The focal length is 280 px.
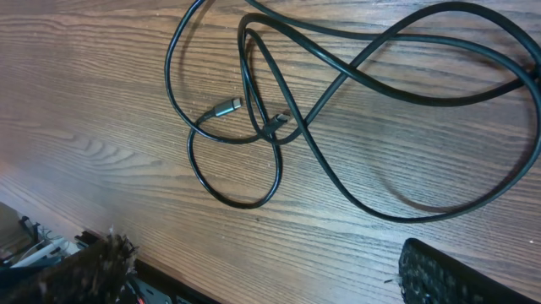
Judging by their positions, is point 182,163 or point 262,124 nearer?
point 262,124

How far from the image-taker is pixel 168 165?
329 mm

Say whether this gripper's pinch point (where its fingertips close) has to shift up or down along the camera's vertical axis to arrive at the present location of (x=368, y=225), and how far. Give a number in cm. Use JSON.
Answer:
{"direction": "down", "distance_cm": 2.8}

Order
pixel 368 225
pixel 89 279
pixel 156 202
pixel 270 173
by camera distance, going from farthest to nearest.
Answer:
pixel 156 202 → pixel 270 173 → pixel 368 225 → pixel 89 279

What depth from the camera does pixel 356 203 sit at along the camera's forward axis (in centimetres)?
20.2

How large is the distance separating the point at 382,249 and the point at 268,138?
13.8 centimetres

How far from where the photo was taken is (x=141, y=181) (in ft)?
1.204

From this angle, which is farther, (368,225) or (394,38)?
(368,225)

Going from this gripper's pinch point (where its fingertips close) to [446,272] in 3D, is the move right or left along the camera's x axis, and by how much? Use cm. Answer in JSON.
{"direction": "right", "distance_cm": 4.7}

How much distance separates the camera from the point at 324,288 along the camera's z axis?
0.282 m

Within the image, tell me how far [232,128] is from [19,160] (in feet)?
1.785

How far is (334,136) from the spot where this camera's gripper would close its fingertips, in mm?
143

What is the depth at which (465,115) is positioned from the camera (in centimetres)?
17.3

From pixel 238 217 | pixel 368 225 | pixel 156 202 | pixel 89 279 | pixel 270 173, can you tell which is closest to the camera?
pixel 89 279

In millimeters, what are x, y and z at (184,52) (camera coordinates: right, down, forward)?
(-79, -93, 259)

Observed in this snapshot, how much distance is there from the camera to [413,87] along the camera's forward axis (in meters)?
0.181

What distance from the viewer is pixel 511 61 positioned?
0.148 metres

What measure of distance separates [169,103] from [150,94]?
27 millimetres

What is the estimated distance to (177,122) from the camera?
296 millimetres

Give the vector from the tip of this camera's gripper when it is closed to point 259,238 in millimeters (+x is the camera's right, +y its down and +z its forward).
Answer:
(-9, 61, 205)

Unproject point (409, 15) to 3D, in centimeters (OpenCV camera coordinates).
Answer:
(8.7, -8.3, 16.6)

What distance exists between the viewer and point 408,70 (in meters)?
0.179

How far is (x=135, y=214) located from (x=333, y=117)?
0.333 metres

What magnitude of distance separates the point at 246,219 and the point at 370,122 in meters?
0.168

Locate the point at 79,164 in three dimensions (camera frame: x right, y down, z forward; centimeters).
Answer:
(-29.8, 2.1, 43.0)

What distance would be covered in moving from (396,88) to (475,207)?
0.324 feet

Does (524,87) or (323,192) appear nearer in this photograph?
(524,87)
